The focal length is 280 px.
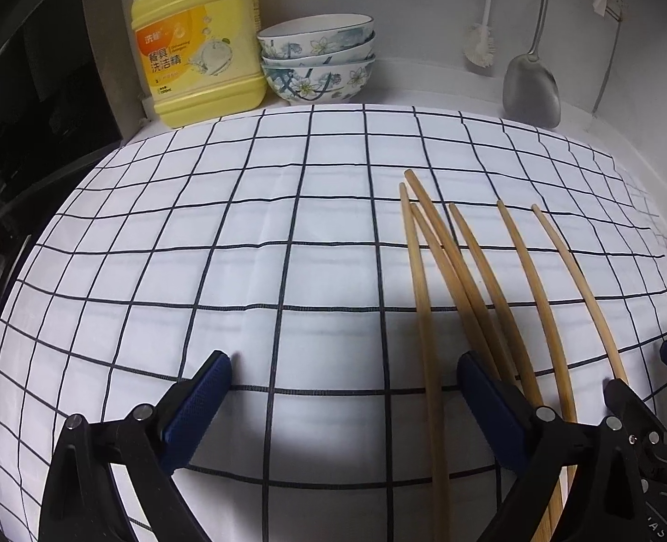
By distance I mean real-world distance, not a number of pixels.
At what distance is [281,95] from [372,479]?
31.4 centimetres

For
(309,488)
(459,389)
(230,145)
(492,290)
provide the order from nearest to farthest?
(309,488), (459,389), (492,290), (230,145)

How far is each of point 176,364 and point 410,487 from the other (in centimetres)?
11.6

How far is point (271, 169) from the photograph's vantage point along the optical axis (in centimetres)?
19.7

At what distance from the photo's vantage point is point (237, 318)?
129 mm

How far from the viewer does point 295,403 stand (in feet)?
0.344

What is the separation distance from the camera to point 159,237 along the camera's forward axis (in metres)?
0.164

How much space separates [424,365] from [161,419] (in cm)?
10.3

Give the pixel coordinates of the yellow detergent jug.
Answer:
(197,44)

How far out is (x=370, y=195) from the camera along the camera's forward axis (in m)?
0.176

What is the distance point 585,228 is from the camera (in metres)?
0.160

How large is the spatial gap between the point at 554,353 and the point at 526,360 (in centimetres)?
2.1

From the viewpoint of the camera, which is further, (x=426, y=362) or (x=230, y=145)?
(x=230, y=145)

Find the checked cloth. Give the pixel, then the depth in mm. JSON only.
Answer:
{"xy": [205, 252], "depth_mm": 154}

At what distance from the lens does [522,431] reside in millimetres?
56

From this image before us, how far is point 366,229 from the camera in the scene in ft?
0.521

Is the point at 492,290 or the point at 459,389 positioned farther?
the point at 492,290

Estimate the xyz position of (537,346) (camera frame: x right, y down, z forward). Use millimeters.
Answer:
(102, 38, 112)

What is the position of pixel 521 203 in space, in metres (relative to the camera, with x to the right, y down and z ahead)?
(0.141, -0.052, 0.174)
